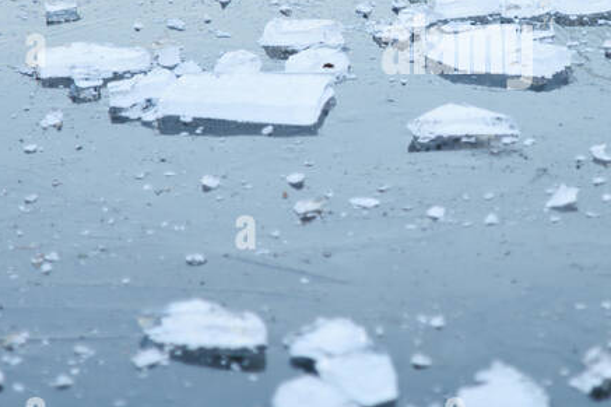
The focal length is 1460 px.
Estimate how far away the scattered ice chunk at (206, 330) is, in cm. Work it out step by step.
Opposite edges: (147, 326), (267, 351)
Real span ≈ 23.4 cm
Span in the image = √((267 - 147)² + (351 - 326)²) = 123 px
Distance from the camera = focal length · real span / span in the image = 1460 · 23.4 / 123 = 277.8 cm
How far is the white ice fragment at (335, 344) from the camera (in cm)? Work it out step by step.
Opposite edges: (288, 350), (365, 328)
Real span ≈ 15.2 cm
Span in the image = √((365 - 288)² + (350 - 328)²) = 80 px
Distance from the camera = focal length · real span / span in the image = 1460 · 15.2 / 80 = 277.4 cm
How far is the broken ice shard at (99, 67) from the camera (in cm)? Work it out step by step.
Opposite edges: (35, 61), (152, 66)
Real span ≈ 29.9 cm
Span in the image = √((152 - 35)² + (66 - 61)²) = 117 px
Distance from the camera = focal length · real span / span in the image = 1460 · 29.9 / 117 = 373.1 cm
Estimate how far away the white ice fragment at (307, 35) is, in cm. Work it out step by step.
Opposite edges: (259, 42), (341, 26)
Real span ≈ 22.1 cm
Span in the image = √((341 - 259)² + (42 - 26)²) = 84 px
Distance from the camera = focal length · real span / span in the image = 1460 · 22.1 / 84 = 384.1 cm
